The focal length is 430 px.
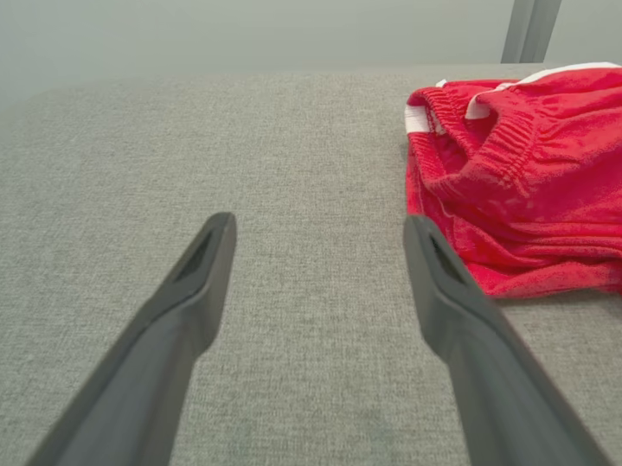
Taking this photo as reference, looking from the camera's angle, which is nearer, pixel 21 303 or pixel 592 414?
pixel 592 414

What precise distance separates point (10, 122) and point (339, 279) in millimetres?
346

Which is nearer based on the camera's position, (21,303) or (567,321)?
(567,321)

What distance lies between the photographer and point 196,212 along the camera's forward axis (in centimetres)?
23.7

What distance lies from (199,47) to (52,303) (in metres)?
0.590

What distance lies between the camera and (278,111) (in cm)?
31.9

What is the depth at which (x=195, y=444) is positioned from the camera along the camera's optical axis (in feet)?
0.506

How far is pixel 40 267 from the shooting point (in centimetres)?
21.5

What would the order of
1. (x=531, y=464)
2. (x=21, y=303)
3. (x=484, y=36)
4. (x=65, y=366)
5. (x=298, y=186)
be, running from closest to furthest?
(x=531, y=464)
(x=65, y=366)
(x=21, y=303)
(x=298, y=186)
(x=484, y=36)

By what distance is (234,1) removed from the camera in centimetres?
62.5

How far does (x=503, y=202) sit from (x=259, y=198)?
0.128 meters

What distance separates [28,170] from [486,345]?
0.317 m

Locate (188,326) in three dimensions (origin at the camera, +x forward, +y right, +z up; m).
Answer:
(0.077, -0.022, -0.017)

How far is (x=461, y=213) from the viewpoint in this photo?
7.42 inches

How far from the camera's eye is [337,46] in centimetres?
66.7

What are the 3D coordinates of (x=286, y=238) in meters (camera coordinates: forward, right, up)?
(0.219, -0.012, -0.002)

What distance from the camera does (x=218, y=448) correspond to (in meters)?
0.153

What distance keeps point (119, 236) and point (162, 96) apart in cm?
18.7

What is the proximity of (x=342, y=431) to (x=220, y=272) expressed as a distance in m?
0.095

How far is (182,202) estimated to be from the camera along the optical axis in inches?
9.63

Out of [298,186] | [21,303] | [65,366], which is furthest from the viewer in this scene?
[298,186]

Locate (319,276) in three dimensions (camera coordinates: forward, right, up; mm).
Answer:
(201, 4, -20)
